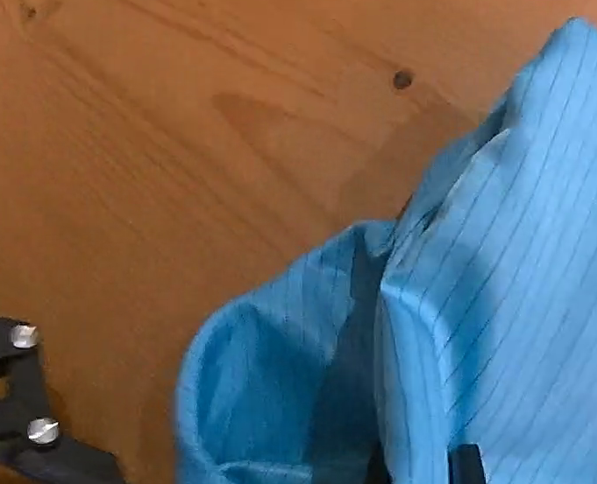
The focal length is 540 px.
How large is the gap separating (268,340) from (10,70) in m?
0.211

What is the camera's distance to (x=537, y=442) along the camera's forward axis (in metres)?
0.108

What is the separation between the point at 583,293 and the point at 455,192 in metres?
0.037

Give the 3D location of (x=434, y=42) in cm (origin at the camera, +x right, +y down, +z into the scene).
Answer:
(4.7, -7.5, 18.8)

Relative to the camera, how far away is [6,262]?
22.1 cm

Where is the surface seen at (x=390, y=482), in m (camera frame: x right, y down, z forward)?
(0.017, 0.046, 0.096)

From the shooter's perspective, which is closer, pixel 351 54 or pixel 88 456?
pixel 88 456

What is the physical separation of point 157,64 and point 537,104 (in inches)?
6.22

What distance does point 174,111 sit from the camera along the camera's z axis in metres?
0.209

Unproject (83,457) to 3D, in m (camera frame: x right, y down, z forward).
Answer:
(-0.061, 0.055, 0.132)

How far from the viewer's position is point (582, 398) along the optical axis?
4.21 inches

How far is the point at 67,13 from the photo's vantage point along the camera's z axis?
0.767ft

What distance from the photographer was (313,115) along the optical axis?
0.194m

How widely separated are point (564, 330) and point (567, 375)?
1.1 cm

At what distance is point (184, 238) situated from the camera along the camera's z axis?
199 millimetres

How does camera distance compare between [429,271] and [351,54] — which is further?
[351,54]

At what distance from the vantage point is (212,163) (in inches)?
7.92

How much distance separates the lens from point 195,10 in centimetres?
21.5

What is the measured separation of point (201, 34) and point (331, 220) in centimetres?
9.9

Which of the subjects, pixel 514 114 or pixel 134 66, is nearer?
pixel 514 114
